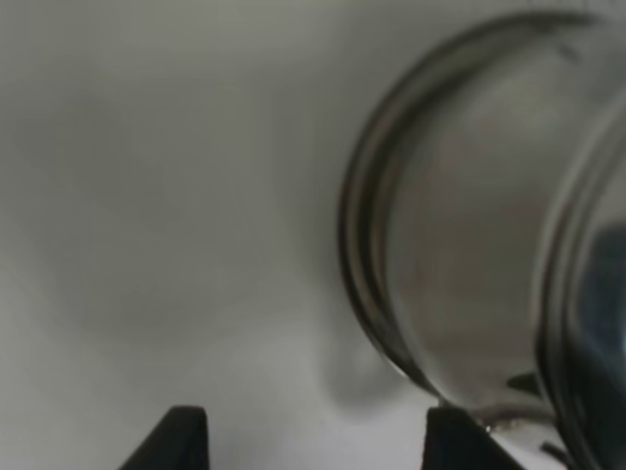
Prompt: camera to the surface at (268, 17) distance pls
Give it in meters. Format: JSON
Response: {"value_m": 0.155}

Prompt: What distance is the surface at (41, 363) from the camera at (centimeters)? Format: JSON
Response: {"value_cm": 15.1}

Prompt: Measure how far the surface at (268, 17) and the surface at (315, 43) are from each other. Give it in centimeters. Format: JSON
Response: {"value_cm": 1.1}

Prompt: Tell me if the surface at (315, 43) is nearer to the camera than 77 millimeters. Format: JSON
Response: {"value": false}

